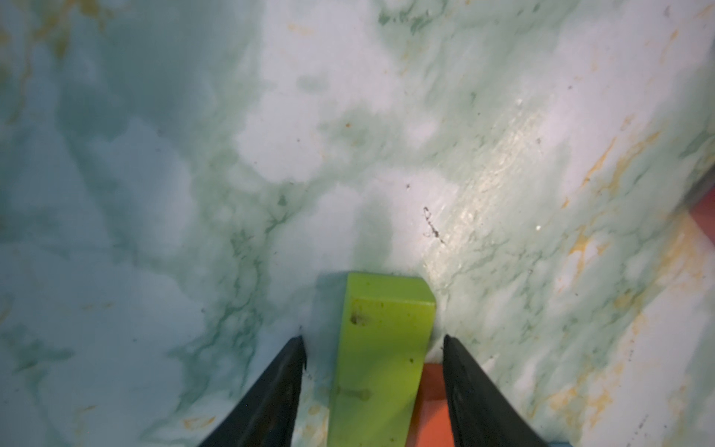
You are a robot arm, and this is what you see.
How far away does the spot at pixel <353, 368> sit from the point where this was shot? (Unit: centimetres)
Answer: Around 8.2 centimetres.
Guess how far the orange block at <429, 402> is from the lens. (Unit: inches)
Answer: The orange block at <429, 402> sits about 3.5 inches away.
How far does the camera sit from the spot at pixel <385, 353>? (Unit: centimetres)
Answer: Maybe 8.2 centimetres.
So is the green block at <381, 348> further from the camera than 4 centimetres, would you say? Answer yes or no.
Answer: Yes.
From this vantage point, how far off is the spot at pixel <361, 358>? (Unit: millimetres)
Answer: That's 81 millimetres.
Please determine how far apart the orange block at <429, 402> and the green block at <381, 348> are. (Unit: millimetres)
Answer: roughly 30 millimetres
